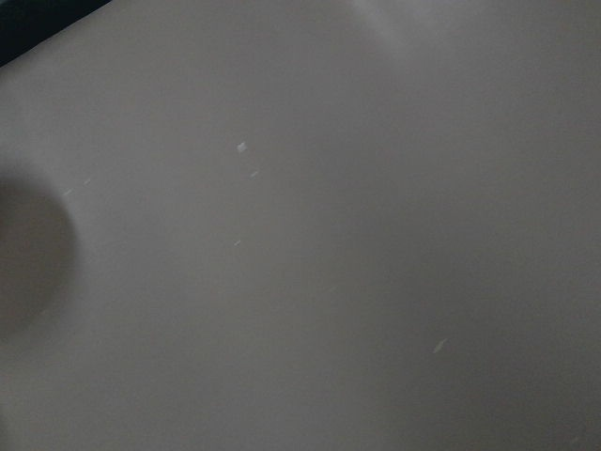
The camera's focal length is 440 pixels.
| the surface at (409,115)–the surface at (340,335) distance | 17.9 centimetres |
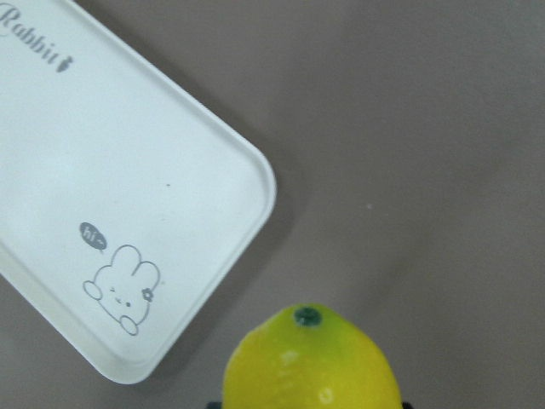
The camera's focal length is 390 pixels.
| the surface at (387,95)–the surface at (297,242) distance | 10.8 centimetres |
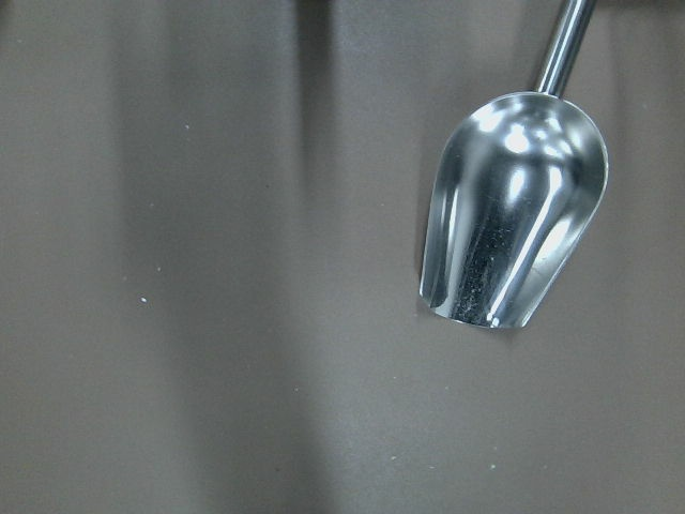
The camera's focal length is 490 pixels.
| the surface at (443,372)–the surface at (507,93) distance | 18.9 centimetres |
